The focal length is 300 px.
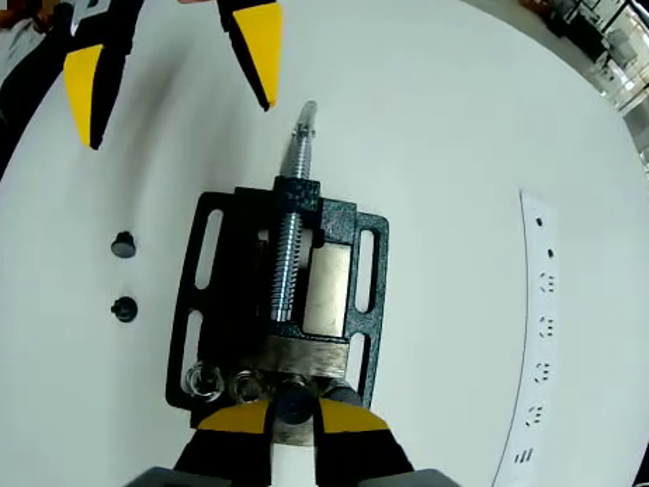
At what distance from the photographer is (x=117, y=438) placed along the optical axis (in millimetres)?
144

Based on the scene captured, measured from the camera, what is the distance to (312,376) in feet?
0.466

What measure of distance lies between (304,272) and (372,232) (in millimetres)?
62

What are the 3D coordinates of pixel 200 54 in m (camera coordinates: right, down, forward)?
(-0.125, -0.205, 0.248)

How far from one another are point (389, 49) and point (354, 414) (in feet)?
1.143

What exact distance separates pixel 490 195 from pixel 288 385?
0.236 meters

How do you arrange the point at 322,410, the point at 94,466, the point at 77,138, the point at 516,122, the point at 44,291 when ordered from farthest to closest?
1. the point at 516,122
2. the point at 77,138
3. the point at 44,291
4. the point at 94,466
5. the point at 322,410

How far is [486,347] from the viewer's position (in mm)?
205

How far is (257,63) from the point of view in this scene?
0.336 feet

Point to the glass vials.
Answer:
[207, 379]

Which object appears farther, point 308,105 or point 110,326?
point 308,105

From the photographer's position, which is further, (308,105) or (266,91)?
(308,105)

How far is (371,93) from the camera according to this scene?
25.6cm

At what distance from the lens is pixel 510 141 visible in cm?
27.2

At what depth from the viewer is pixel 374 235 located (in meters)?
0.212

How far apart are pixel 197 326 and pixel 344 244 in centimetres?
11.1

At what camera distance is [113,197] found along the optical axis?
195 millimetres

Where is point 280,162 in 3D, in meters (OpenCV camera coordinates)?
(-0.033, -0.063, 0.221)
